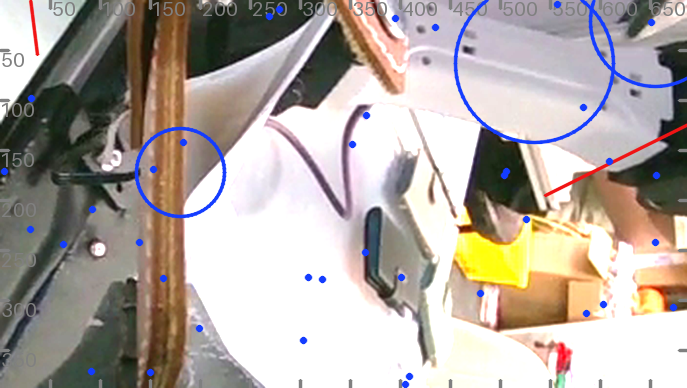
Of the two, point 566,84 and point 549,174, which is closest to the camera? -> Point 566,84
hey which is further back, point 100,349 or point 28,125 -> Point 28,125
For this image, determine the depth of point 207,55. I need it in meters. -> About 0.498 m
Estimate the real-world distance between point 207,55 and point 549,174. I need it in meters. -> About 1.099 m
